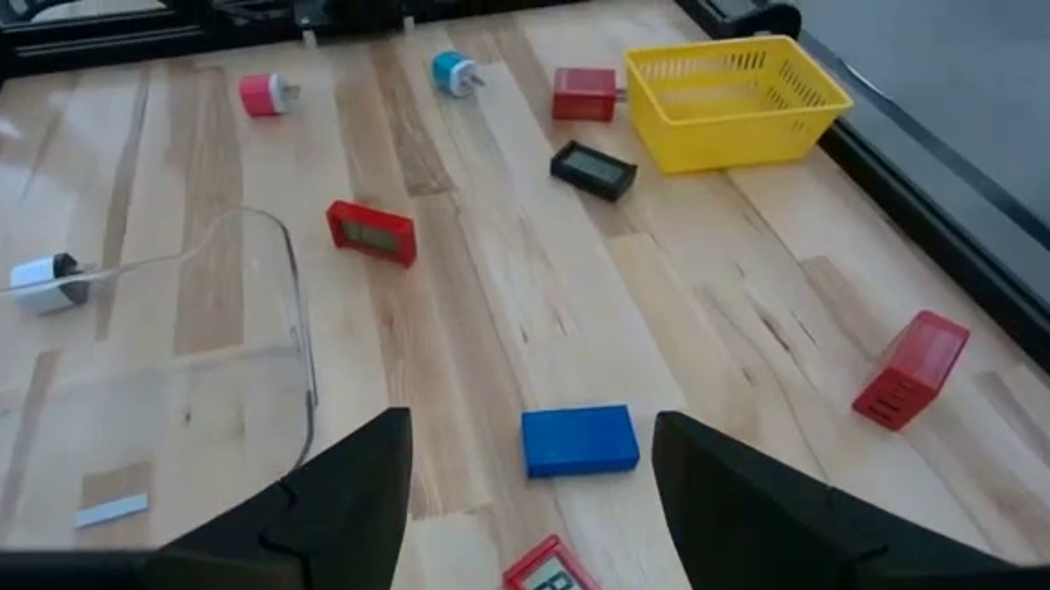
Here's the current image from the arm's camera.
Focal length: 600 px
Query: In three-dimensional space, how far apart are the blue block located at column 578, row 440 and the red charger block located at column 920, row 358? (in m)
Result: Approx. 0.194m
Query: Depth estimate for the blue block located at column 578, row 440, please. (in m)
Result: Approx. 0.332m
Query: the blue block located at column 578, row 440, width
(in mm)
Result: Approx. 36mm
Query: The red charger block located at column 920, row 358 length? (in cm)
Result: Approx. 6.8cm
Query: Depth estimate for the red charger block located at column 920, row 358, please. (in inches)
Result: Approx. 12.8in
